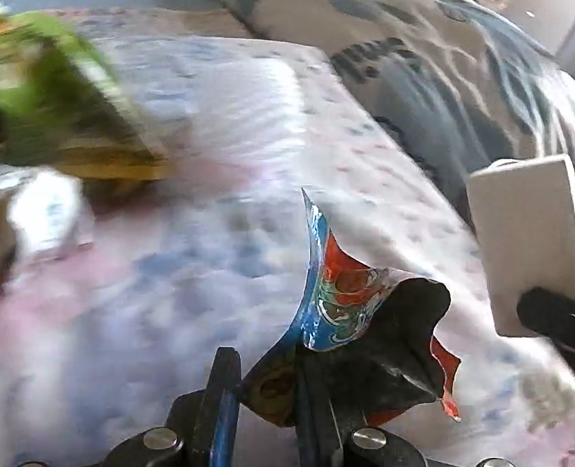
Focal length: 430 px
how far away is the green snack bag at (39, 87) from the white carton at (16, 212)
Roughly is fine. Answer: I'd say 0.07 m.
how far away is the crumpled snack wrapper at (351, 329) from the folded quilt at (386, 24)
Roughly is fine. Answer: I'd say 0.54 m.
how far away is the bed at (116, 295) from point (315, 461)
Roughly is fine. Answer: I'd say 0.13 m.
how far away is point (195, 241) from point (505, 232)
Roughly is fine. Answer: I'd say 0.14 m.
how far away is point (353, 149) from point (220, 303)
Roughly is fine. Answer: I'd say 0.17 m.
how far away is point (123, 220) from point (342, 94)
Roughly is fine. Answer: I'd say 0.25 m.
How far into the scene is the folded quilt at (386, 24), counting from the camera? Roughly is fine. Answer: 0.53 m, roughly.
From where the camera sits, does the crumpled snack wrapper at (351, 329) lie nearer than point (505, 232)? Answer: Yes.
